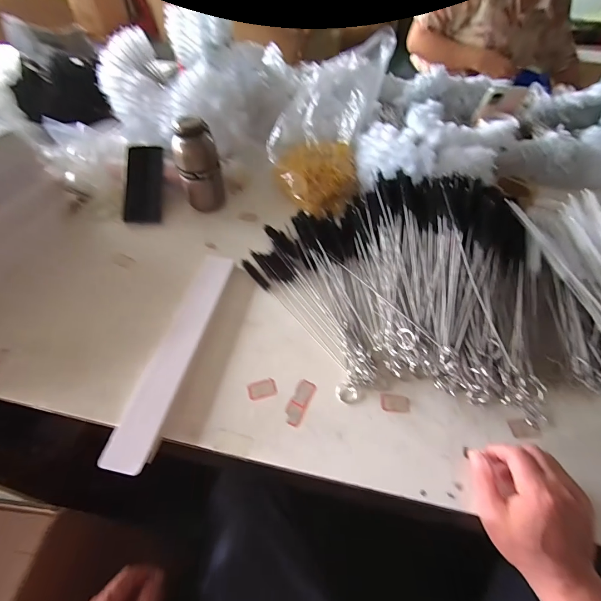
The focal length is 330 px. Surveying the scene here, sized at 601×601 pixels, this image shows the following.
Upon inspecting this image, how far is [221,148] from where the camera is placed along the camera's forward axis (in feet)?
2.235

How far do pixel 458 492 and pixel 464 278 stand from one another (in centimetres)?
26.9

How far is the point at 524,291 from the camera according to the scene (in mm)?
472

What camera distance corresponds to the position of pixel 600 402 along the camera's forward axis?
416 mm

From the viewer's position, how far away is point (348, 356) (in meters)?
0.456

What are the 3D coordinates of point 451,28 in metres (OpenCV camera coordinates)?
(0.446, -0.805, 0.971)

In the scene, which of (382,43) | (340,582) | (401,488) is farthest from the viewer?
(382,43)

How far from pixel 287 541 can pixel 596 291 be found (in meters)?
0.558

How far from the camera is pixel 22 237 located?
0.526 metres

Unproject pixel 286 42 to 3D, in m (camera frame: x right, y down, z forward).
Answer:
(-0.077, -1.454, 1.848)

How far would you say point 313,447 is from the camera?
39.7 centimetres

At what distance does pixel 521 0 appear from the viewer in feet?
3.036

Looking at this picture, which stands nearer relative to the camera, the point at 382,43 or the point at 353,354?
the point at 353,354

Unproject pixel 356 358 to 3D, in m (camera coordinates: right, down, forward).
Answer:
(0.076, 0.078, 0.447)

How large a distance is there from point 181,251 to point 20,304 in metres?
0.253

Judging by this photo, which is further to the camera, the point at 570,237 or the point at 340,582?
the point at 570,237

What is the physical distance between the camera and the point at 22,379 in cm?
44.9

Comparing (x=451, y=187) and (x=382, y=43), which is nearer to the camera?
(x=451, y=187)

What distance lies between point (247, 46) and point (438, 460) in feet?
2.679

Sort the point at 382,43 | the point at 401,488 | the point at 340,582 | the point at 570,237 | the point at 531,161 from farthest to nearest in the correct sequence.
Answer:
1. the point at 531,161
2. the point at 382,43
3. the point at 570,237
4. the point at 340,582
5. the point at 401,488

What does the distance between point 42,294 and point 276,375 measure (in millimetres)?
380

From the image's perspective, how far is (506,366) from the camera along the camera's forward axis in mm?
410

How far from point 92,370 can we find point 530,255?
68.1 cm
